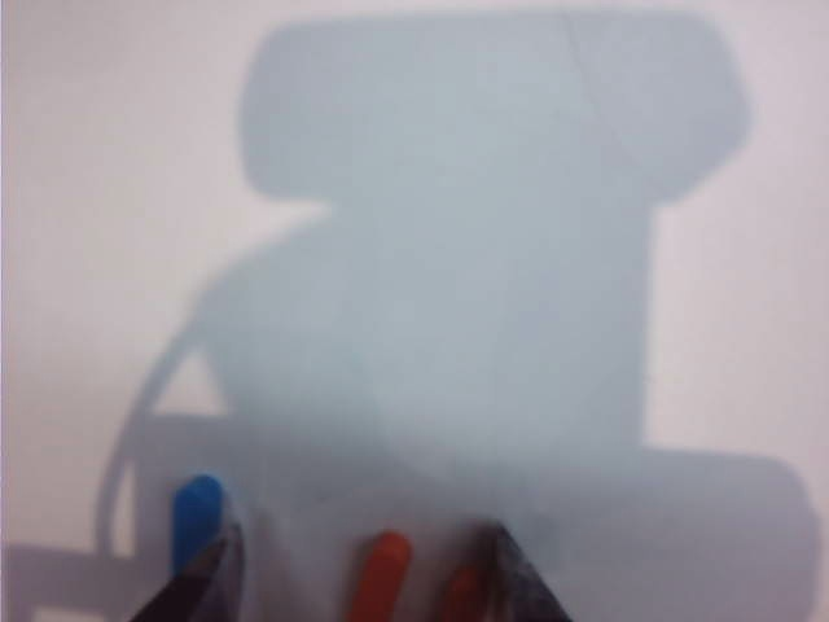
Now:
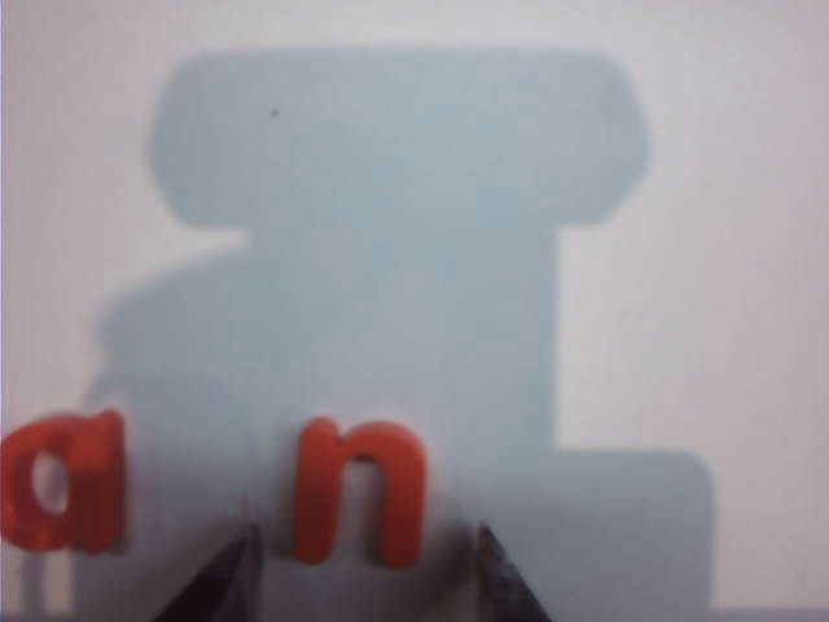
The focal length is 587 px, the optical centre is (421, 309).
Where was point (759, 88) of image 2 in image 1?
out of view
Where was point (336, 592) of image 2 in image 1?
out of view
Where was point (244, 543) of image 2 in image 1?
on the gripper
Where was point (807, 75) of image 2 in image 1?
out of view
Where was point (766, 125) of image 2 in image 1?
out of view
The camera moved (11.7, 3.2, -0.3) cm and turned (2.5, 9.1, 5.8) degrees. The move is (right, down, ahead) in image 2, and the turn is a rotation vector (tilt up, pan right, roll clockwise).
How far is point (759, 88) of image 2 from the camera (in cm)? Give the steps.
Same point in image 1: out of view, so can't triangulate
Estimated depth ≈ 9.9 cm
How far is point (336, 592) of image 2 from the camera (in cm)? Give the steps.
Same point in image 1: out of view, so can't triangulate
Estimated depth ≈ 10.4 cm
